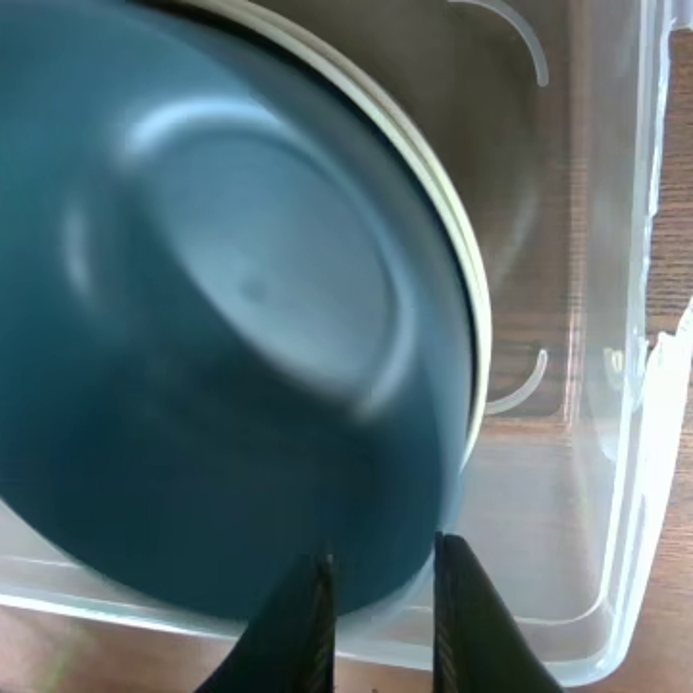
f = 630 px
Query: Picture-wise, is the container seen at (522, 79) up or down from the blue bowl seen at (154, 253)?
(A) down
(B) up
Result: B
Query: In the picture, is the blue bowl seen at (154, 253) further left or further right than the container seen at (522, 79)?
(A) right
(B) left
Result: B
